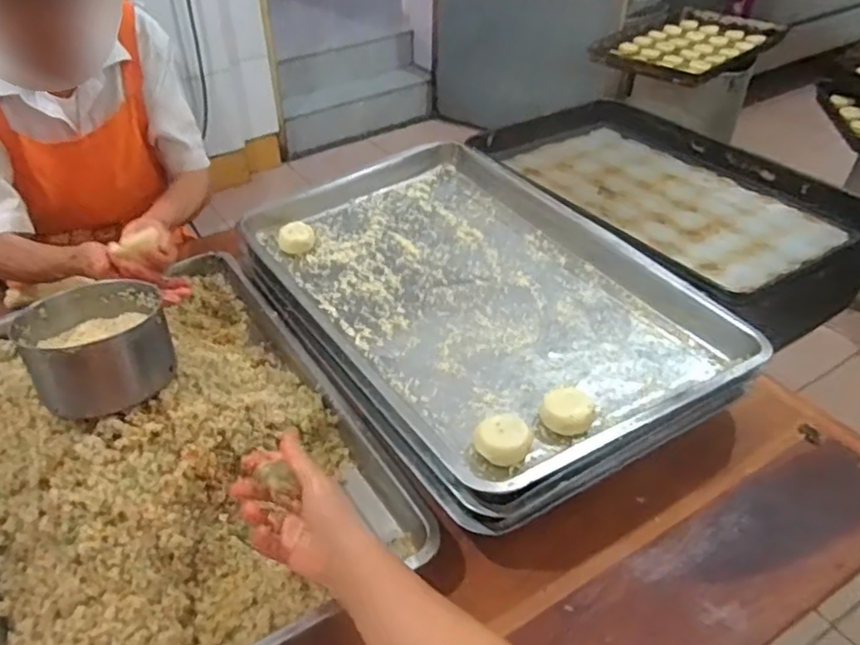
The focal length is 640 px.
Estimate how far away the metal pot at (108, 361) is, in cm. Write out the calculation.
Edge pixels: (27, 371), (168, 324)
True size ≈ 14.8 cm
Size in the image = sqrt((168 - 27)^2 + (371 - 324)^2) = 149 px
Depth = focal length * true size / size in the image = 640 * 14.8 / 149 = 63.6 cm
